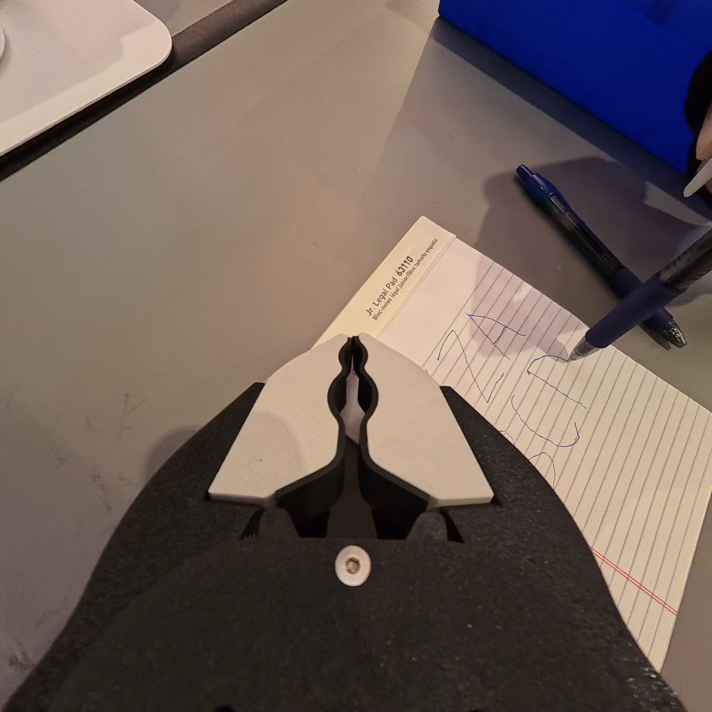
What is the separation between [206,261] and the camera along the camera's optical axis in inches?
6.09

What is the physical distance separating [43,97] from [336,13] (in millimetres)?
200

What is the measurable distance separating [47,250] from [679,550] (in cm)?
33.8

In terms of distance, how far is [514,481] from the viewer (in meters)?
0.068

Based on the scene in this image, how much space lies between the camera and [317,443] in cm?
7.6

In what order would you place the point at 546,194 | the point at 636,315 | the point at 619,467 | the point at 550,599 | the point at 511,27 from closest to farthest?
1. the point at 550,599
2. the point at 636,315
3. the point at 619,467
4. the point at 546,194
5. the point at 511,27

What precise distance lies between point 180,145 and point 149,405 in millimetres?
149

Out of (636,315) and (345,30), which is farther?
(345,30)

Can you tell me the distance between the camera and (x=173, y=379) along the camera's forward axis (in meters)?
0.137

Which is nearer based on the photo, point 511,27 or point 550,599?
point 550,599

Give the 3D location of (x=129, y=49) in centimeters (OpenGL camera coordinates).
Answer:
(-13.7, 18.6, -18.2)

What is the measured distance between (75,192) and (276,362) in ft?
0.462

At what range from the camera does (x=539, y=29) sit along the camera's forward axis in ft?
0.665

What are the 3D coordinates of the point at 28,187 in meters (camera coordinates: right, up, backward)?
(-0.169, 0.087, -0.154)

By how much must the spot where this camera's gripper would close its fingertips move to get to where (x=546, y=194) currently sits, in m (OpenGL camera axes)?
(0.119, 0.092, -0.040)

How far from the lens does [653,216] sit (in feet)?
0.664

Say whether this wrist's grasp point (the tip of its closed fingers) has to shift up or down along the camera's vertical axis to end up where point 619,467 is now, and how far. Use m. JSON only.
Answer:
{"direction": "down", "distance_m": 0.064}

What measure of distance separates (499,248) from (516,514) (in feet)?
0.532

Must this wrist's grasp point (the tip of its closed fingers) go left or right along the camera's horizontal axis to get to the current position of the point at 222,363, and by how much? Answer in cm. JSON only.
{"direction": "left", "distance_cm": 6.2}

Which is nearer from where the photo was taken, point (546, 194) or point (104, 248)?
point (104, 248)

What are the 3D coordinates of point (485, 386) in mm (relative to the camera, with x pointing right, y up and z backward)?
(67, -16, -154)

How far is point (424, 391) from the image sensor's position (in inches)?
3.72

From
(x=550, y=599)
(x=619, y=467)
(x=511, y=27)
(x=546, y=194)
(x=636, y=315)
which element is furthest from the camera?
(x=511, y=27)

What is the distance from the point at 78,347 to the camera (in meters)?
0.136

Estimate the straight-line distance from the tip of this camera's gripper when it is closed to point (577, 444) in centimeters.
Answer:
12.5

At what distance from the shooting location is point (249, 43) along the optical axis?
20.1 cm

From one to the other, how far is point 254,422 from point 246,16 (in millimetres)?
289
